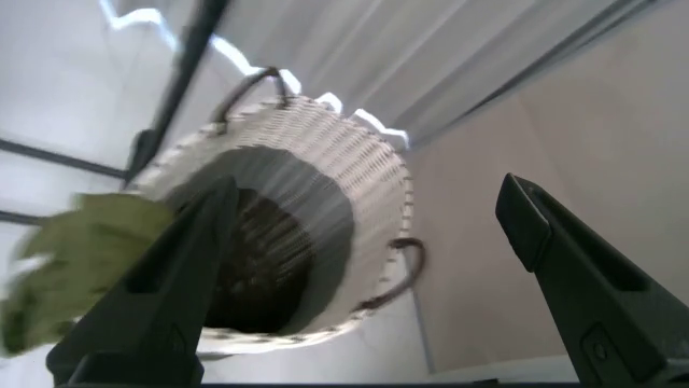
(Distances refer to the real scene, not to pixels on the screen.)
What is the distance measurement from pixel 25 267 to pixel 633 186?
108.3 cm

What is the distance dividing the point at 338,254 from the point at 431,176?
0.70m

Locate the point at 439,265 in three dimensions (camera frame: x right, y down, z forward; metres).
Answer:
(0.313, 0.232, 1.119)

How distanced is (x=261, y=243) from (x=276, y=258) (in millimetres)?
57

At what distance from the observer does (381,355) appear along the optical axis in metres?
0.98

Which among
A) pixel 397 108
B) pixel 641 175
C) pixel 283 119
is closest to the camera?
pixel 283 119

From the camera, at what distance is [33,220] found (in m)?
0.63

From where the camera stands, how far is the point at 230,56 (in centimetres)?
109.9

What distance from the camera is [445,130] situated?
50.03 inches

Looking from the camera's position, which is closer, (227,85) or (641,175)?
(641,175)

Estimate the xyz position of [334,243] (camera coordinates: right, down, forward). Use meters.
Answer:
(-0.018, 0.099, 0.705)

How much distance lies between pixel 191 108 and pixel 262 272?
0.49 m

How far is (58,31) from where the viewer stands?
79.9 cm

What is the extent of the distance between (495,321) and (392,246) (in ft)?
2.06

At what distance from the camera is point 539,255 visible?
0.16 meters

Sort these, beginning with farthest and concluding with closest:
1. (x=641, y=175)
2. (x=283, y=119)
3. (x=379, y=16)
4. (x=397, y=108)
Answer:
(x=397, y=108)
(x=379, y=16)
(x=641, y=175)
(x=283, y=119)

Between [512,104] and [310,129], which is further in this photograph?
[512,104]

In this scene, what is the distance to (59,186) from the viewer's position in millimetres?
668

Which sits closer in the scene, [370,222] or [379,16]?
[370,222]

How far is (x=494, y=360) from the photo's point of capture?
93.4cm

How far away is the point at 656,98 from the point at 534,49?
0.43 metres

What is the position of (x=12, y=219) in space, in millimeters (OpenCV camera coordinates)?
(-590, 45, 604)

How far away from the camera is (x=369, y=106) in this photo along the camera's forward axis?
4.371 feet
